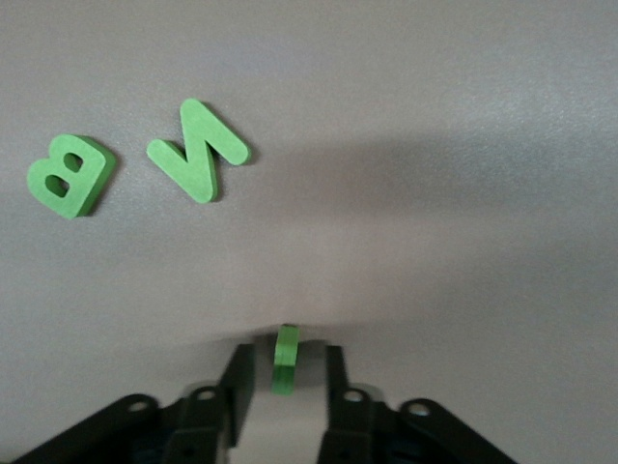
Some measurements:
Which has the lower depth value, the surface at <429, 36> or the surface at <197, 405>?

The surface at <197, 405> sits closer.

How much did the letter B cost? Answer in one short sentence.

I can't tell its price from a photo.

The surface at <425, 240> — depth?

Somewhere near 154 millimetres.

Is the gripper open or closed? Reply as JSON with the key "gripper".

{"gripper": "open"}

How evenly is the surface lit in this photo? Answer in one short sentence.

The lighting is dim and uneven, with soft shadows and lighter patches on the grey surface.

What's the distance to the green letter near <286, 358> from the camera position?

Looks like 146 millimetres.

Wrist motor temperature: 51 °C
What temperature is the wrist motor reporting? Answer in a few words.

51 °C

